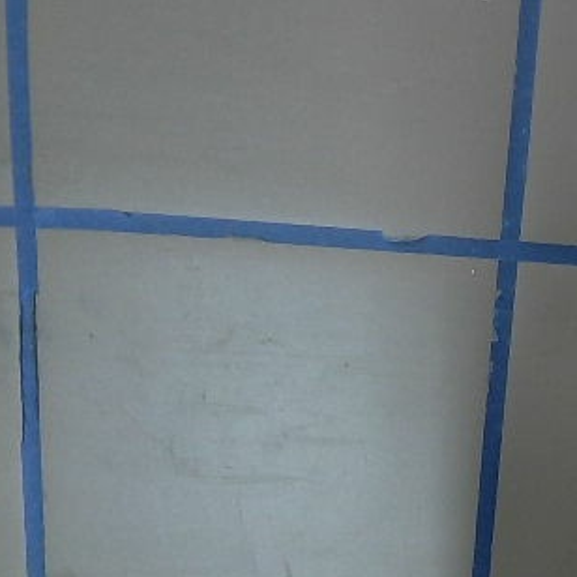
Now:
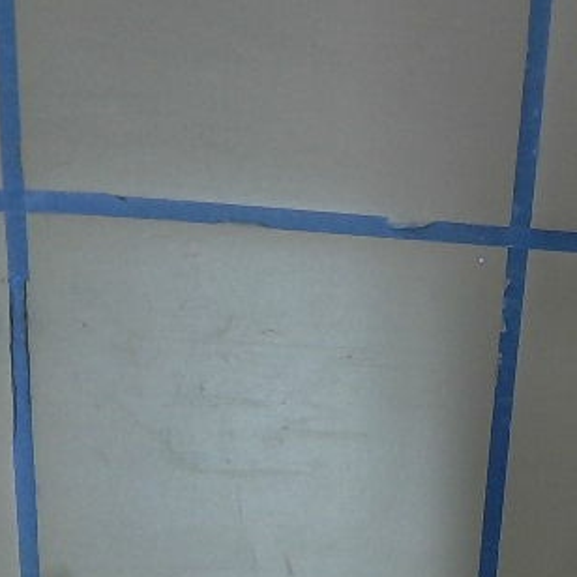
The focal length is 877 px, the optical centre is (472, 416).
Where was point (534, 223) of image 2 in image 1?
[524, 237]
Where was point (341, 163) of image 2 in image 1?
[338, 180]
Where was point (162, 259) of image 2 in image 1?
[166, 272]
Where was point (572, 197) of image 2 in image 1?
[560, 211]
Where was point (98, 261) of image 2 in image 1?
[104, 274]
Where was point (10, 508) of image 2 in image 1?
[18, 514]
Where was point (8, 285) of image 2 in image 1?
[18, 298]
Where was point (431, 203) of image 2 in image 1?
[425, 217]
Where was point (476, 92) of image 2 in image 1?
[467, 112]
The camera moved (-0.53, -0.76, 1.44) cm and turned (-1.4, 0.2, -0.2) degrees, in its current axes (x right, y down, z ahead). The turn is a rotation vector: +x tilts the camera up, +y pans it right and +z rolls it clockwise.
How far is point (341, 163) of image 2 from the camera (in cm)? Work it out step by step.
Same point in image 1: (338, 180)
Lens distortion: small
Without the rotation = (338, 180) rotated by (1.4, -0.2, 0.2) degrees = (335, 156)
Disparity in y = 156 − 163 = -7 px, too small to triangulate
Depth by eye ≈ 40.7 cm
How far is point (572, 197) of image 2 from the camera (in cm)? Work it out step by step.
Same point in image 1: (560, 211)
Lens distortion: small
Without the rotation = (560, 211) rotated by (1.4, -0.2, 0.2) degrees = (558, 189)
Disparity in x = 558 − 572 = -14 px
Pixels from centre = 558 − 472 = 86 px
Depth = (focal length × move right − pixels from centre × move ahead) / disparity = (877 × (-0.53) − 86 × 1.44) / (-14) = (-464.81 − 123.84) / (-14) = -588.65 / (-14) = 42.0 cm
